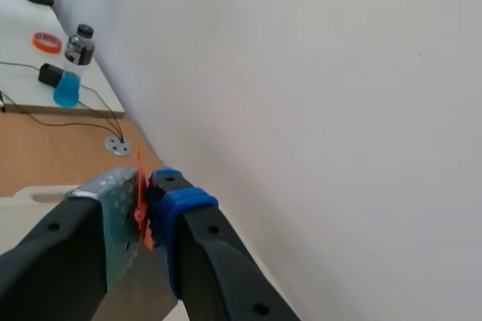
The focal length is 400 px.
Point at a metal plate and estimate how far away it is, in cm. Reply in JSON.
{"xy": [120, 147], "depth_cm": 105.7}
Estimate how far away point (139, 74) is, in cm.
114.5
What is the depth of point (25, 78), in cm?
108.8
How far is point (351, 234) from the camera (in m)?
0.660
